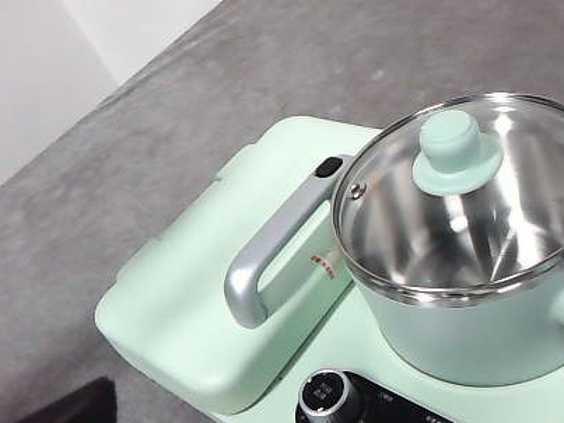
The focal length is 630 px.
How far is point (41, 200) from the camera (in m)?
0.794
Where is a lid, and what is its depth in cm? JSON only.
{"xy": [482, 193], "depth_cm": 32.8}
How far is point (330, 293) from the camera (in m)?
0.436
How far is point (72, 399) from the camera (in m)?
0.110
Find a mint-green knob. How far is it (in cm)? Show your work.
Pixel: (461, 158)
Endpoints: (451, 194), (467, 114)
Span in pixels = √((467 - 451)² + (194 - 114)²) = 82 px
Actual span ≈ 4.1 cm
Distance from the camera = focal length × actual span / span in pixels = 630 × 4.1 / 82 = 31.5 cm
